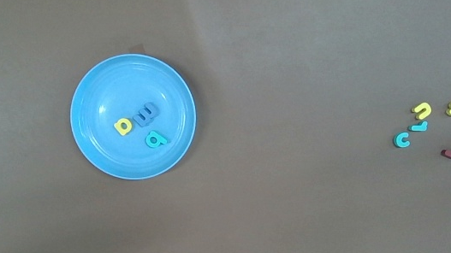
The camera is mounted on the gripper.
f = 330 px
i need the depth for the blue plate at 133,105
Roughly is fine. Close to 21 in.
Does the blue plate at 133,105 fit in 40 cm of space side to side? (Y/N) Y
